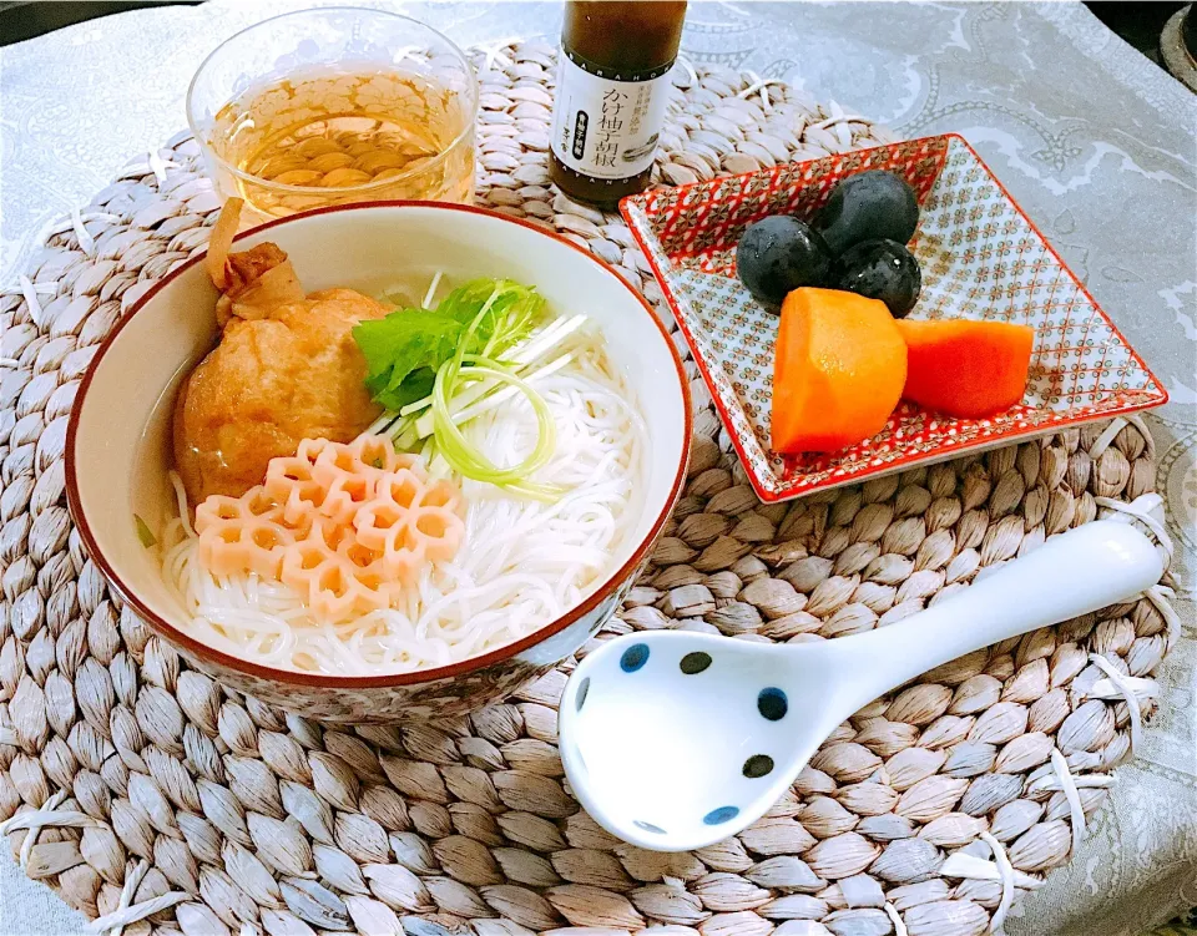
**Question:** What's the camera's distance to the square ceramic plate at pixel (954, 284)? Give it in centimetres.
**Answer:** 46.3 centimetres

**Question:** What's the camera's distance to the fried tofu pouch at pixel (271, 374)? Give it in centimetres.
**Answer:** 34.0 centimetres

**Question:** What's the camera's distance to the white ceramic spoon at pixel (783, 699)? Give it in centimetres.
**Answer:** 34.4 centimetres

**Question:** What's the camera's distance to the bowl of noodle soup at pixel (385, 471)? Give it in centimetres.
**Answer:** 34.1 centimetres

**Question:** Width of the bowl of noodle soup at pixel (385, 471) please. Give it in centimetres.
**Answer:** 14.8 centimetres

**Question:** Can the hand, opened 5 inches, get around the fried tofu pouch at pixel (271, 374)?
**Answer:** yes

